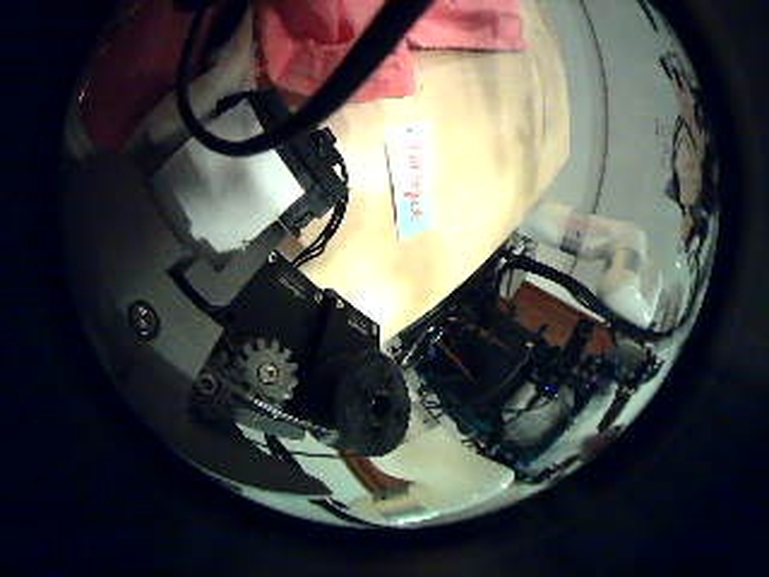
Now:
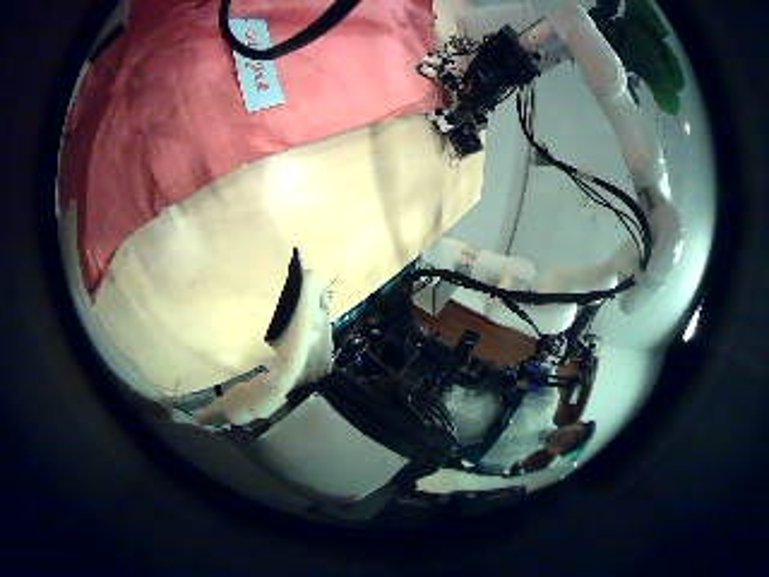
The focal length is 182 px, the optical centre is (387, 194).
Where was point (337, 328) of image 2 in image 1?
[415, 323]
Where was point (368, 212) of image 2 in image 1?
[473, 151]
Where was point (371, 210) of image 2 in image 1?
[476, 148]
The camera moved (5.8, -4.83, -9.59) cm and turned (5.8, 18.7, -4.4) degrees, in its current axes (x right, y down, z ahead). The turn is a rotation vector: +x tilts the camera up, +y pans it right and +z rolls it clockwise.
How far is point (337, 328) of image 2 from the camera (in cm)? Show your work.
Match in image 1: (415, 323)
Lens distortion: too large to triangulate
Estimated depth: about 35.7 cm
